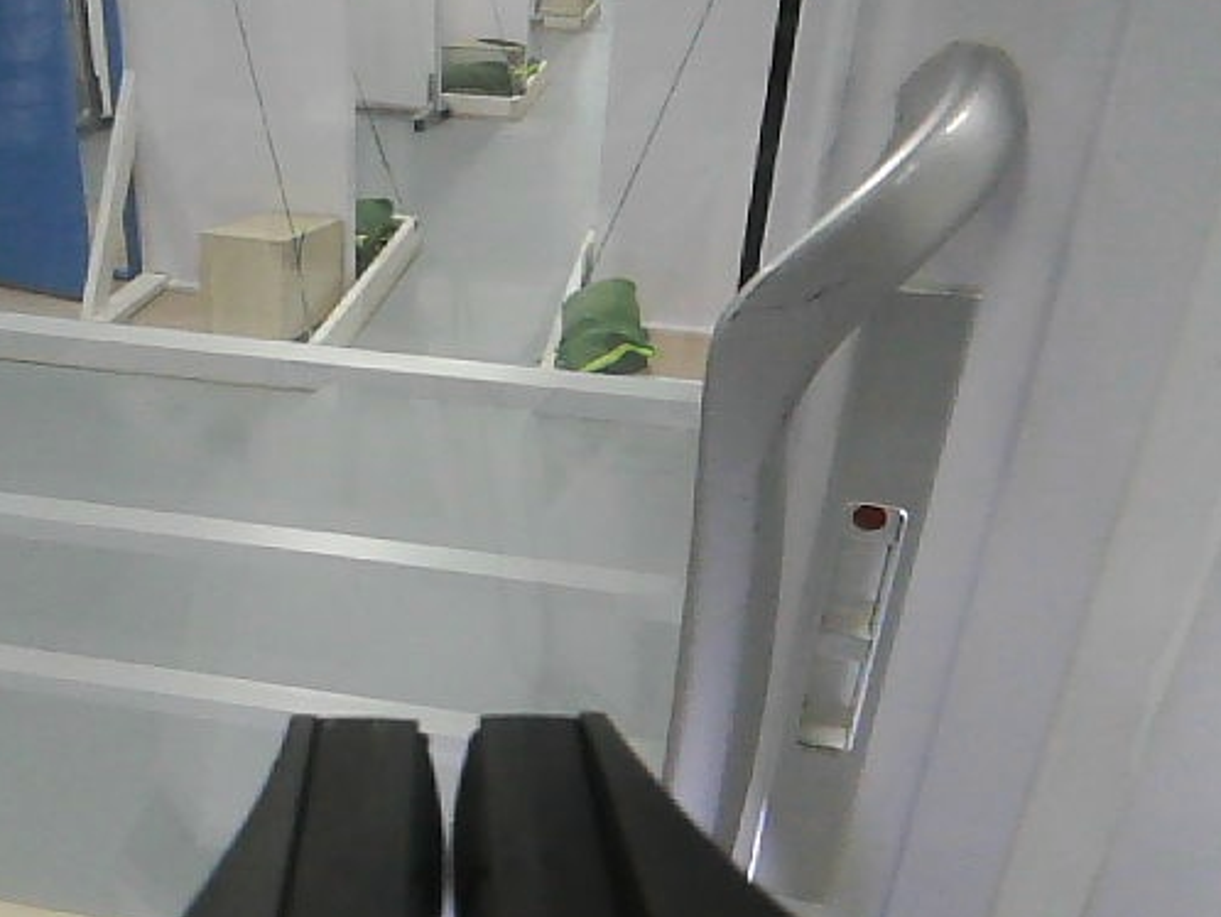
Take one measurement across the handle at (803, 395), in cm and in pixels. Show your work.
Physical span ≈ 18.2 cm
Endpoints: (672, 718), (947, 46)
Span in the image = √((947 − 672)² + (718 − 46)²) = 726 px
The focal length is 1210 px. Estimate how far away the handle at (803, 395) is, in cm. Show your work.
Depth = focal length × physical span / span in the image = 1210 × 18.2 / 726 = 30.3 cm
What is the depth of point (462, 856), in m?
0.098
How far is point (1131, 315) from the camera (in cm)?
29.9
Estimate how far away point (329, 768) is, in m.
0.104
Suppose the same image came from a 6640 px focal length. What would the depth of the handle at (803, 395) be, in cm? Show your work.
Depth = focal length × physical span / span in the image = 6640 × 18.2 / 726 = 166.5 cm
